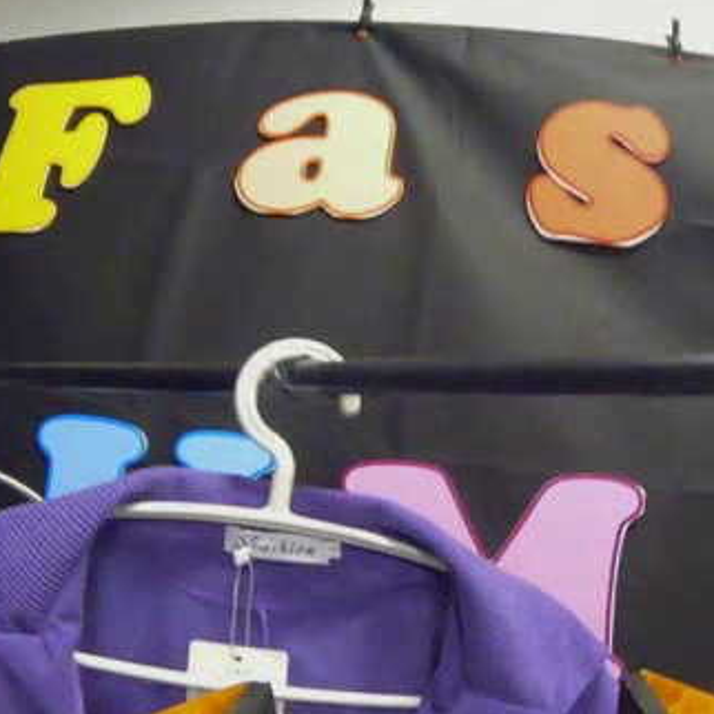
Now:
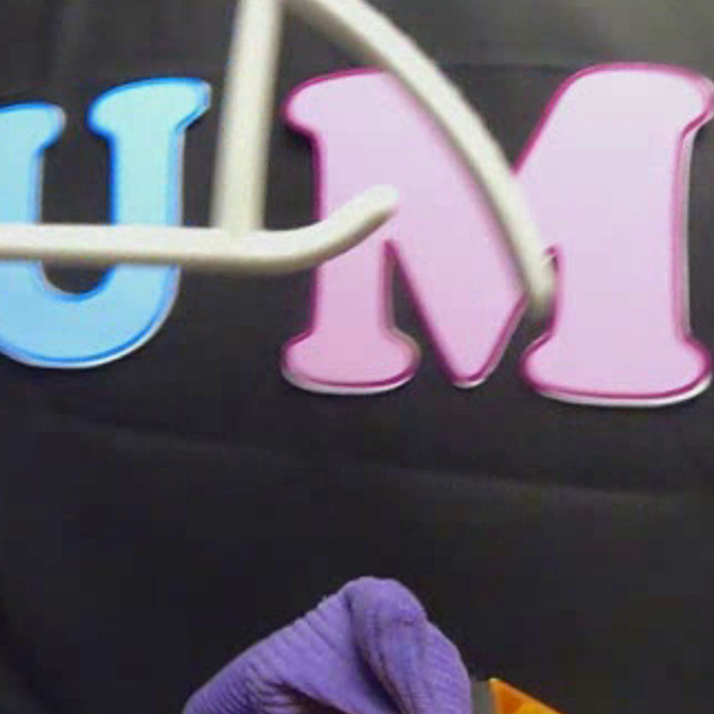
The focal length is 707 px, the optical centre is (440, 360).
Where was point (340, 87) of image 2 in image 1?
[385, 470]
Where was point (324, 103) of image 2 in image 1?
[372, 479]
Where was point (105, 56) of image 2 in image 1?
[187, 395]
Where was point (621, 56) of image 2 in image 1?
[585, 466]
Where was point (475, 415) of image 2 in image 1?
hidden
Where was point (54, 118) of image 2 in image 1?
[139, 441]
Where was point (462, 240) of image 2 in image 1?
hidden
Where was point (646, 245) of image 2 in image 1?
[589, 596]
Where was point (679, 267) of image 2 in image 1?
[610, 611]
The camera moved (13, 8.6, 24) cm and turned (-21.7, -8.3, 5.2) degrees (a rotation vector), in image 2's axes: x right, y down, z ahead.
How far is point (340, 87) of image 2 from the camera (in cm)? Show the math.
Match in image 1: (385, 470)
Lens distortion: too large to triangulate
Depth by eye ≈ 52.5 cm
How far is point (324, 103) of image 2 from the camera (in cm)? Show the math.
Match in image 1: (372, 479)
Lens distortion: too large to triangulate
Depth by eye ≈ 52.8 cm
